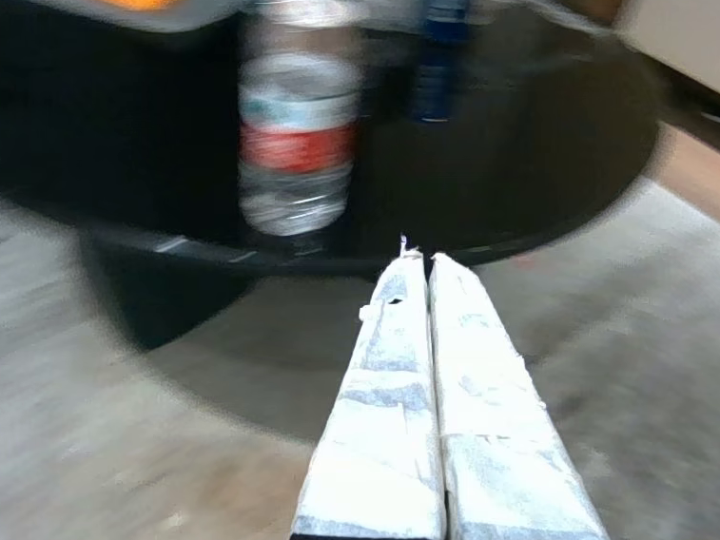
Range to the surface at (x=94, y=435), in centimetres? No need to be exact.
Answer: 80 centimetres
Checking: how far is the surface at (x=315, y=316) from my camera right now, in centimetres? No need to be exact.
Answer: 100 centimetres
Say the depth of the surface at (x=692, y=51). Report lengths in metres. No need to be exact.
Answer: 1.65 metres
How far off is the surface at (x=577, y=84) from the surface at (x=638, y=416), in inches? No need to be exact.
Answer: 21 inches
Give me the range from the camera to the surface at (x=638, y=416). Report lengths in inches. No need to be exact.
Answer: 37 inches
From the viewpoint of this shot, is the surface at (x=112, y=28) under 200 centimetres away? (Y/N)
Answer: Y
